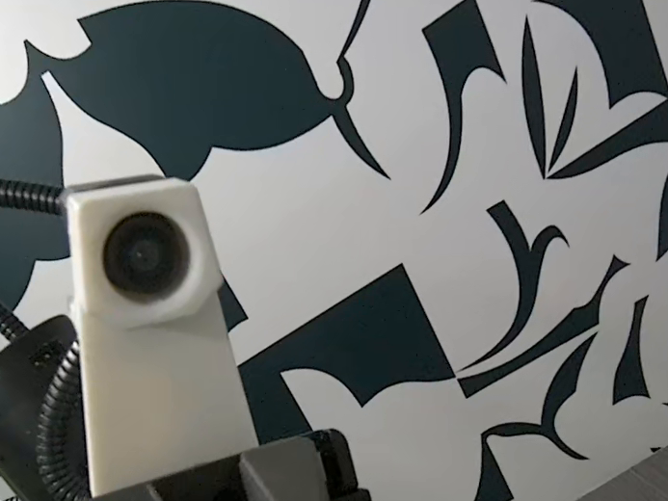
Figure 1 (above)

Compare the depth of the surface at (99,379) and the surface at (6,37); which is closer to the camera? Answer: the surface at (99,379)
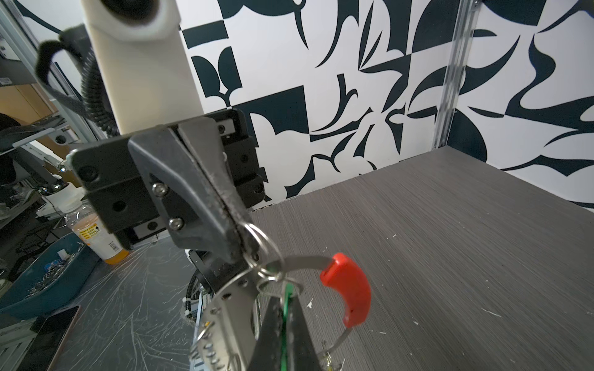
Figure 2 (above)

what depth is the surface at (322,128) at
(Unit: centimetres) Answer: roughly 65.4 cm
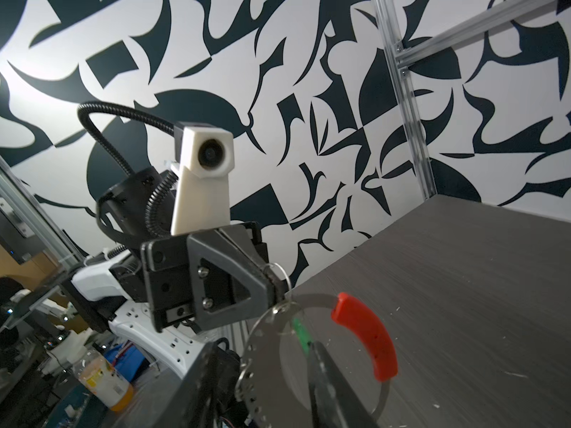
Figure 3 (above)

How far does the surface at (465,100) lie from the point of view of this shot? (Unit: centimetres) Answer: roughly 63.7 cm
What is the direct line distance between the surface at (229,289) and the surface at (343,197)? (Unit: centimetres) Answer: roughly 67.5 cm
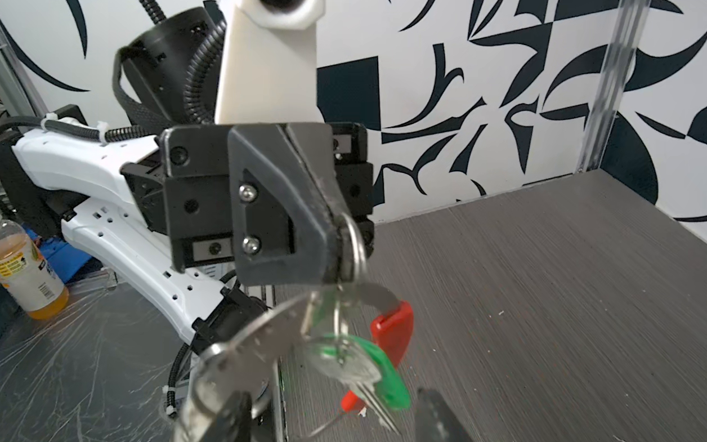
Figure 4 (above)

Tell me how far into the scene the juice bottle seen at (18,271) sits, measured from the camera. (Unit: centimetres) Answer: roughly 58.0 cm
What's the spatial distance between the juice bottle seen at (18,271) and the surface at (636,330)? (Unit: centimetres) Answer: roughly 92.1 cm
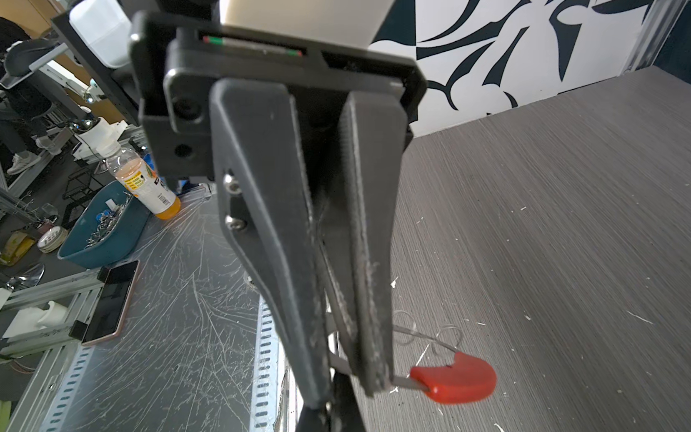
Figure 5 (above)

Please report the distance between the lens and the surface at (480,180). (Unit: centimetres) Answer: roughly 53.6 cm
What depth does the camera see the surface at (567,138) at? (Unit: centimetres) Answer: roughly 55.1 cm
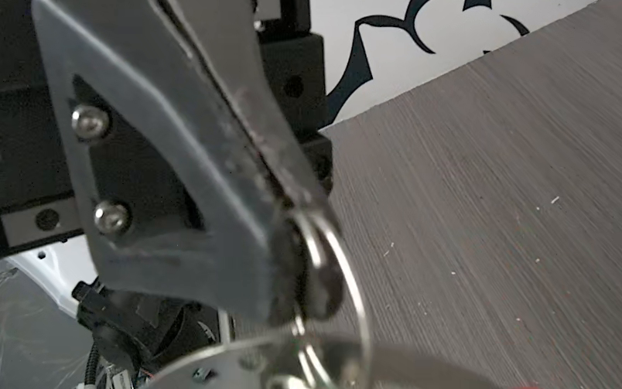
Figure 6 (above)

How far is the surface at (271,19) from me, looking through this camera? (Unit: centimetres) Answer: roughly 15.0 cm
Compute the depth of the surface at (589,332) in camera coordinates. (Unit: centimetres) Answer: roughly 41.1 cm
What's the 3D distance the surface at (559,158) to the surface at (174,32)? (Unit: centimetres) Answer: roughly 51.2 cm
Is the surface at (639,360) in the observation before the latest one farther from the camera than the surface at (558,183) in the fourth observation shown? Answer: no
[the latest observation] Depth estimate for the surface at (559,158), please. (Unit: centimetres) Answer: roughly 52.8 cm
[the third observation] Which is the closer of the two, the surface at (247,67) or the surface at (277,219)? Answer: the surface at (247,67)
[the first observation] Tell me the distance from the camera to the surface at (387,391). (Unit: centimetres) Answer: roughly 69.4 cm
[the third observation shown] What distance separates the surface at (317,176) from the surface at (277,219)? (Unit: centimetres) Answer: roughly 17.5 cm
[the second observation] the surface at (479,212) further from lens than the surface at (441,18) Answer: no
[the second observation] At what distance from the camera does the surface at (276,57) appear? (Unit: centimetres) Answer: roughly 53.1 cm
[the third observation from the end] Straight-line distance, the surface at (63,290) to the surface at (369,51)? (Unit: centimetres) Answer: roughly 66.5 cm
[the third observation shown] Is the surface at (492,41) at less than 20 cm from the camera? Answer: no
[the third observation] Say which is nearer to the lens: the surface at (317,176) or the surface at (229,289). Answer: the surface at (229,289)
